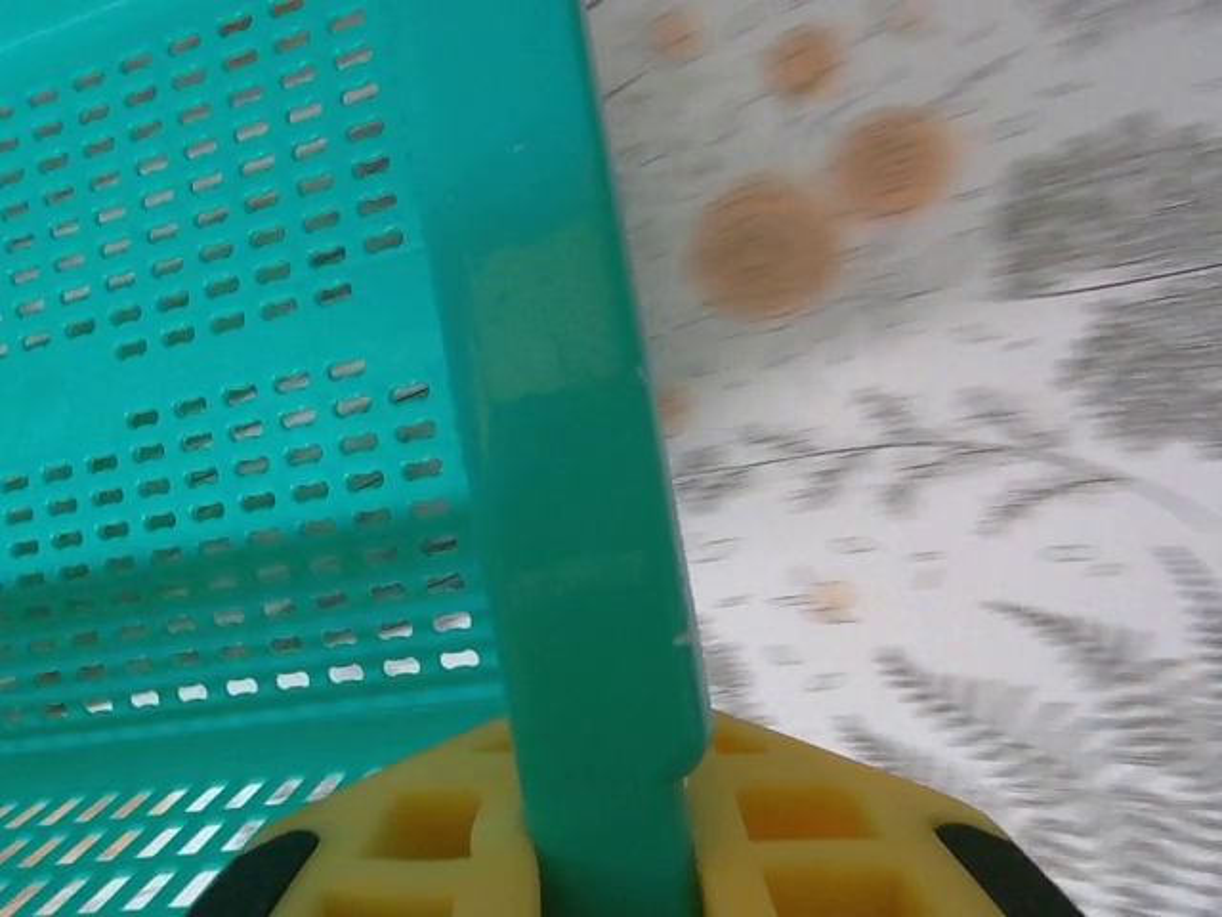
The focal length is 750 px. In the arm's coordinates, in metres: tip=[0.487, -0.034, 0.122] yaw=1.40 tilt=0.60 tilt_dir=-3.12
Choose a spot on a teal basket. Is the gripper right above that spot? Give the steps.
Teal basket: at (329, 415)
Going straight down, the gripper lands at: (626, 742)
Offset right in the picture ≈ -0.073 m
Offset up in the picture ≈ 0.056 m
Picture right, in the arm's axes = (cos(yaw), sin(yaw)) = (cos(1.40), sin(1.40)) = (0.170, 0.985)
Picture up, in the arm's axes = (-sin(yaw), cos(yaw)) = (-0.985, 0.170)
Move = offset right × picture right + offset up × picture up = -0.073 × (0.170, 0.985) + 0.056 × (-0.985, 0.170) = (-0.068, -0.062) m
Goal = tip + move = (0.487, -0.034) + (-0.068, -0.062) = (0.419, -0.096) m
Distance to move = √((-0.068)² + (-0.062)²) = 0.092 m
Lined up (within 0.02 m)? 0.092 ≥ 0.02, so no
